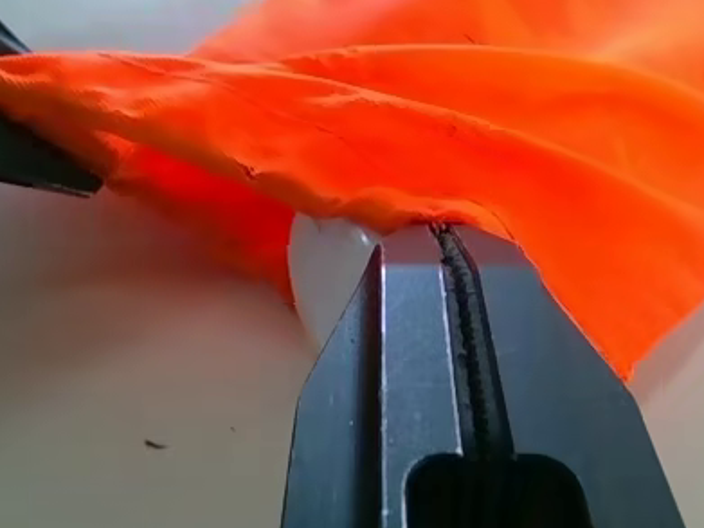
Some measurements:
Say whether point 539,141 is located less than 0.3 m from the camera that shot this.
Yes

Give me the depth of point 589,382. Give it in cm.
About 6.3 cm.

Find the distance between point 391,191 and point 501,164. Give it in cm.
Close to 3.0 cm.

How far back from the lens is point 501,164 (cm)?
About 12.8 cm from the camera.

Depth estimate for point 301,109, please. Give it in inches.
It's 4.3 in away.

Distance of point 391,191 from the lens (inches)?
The depth is 4.2 in.

